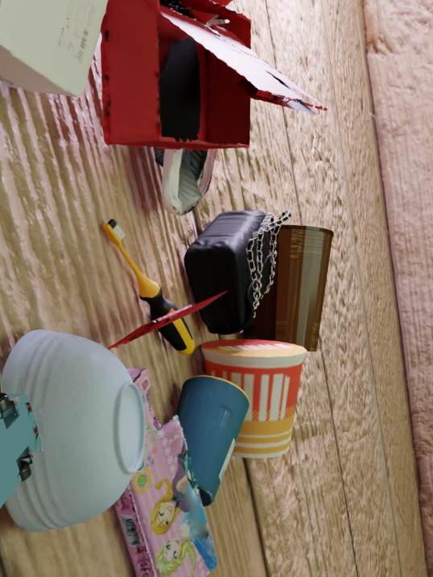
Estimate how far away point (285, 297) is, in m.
0.97
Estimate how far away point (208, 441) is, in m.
0.74
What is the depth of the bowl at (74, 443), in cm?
54.3
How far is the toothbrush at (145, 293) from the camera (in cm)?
74.6
